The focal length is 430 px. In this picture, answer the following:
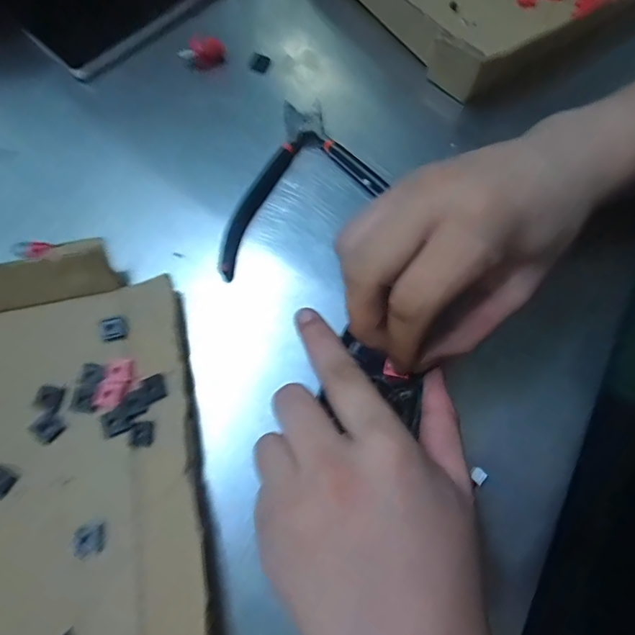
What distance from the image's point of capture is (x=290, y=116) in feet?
1.017

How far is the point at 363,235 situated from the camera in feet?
0.637

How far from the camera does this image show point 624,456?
0.514m

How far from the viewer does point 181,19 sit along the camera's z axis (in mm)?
355

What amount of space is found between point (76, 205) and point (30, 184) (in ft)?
0.127

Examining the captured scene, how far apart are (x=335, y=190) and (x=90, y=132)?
18.9cm

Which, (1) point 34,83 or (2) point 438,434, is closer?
(2) point 438,434

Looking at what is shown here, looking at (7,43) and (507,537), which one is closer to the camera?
(507,537)

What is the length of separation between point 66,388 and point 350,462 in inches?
6.85

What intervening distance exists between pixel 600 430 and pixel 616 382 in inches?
2.53

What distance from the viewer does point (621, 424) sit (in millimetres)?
516

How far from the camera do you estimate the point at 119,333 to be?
0.829 feet

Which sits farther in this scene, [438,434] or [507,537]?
[507,537]

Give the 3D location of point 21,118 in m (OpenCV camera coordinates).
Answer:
(-0.221, -0.148, 0.322)

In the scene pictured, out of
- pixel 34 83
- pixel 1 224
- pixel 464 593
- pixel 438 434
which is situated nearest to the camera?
pixel 464 593

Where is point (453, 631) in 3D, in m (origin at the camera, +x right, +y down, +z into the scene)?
(0.047, 0.108, 0.149)

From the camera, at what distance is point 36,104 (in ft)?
1.065

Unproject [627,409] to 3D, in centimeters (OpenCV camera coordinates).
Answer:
(36.7, 10.9, 51.1)

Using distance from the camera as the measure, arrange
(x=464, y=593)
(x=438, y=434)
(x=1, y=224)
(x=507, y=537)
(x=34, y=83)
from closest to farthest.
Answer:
(x=464, y=593) → (x=438, y=434) → (x=507, y=537) → (x=1, y=224) → (x=34, y=83)

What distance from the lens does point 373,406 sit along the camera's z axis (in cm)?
18.3

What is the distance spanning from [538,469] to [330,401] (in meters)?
0.148

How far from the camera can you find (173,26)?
354 millimetres

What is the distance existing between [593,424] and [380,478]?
48.8cm
